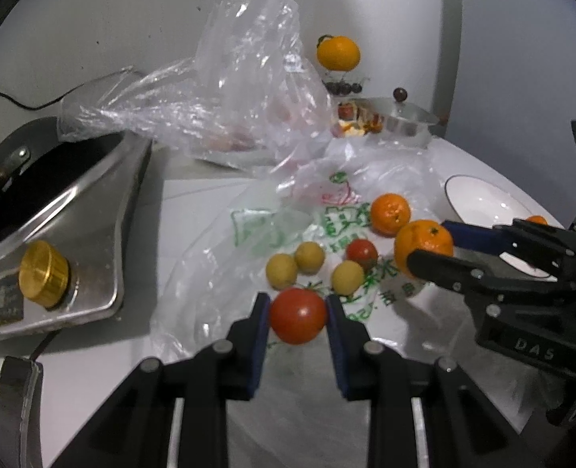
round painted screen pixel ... Not in this picture.
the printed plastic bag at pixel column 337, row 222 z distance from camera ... 0.245 m.
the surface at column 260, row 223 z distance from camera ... 0.214 m.
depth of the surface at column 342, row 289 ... 0.174 m.
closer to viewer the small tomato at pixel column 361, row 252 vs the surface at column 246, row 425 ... The surface at column 246, row 425.
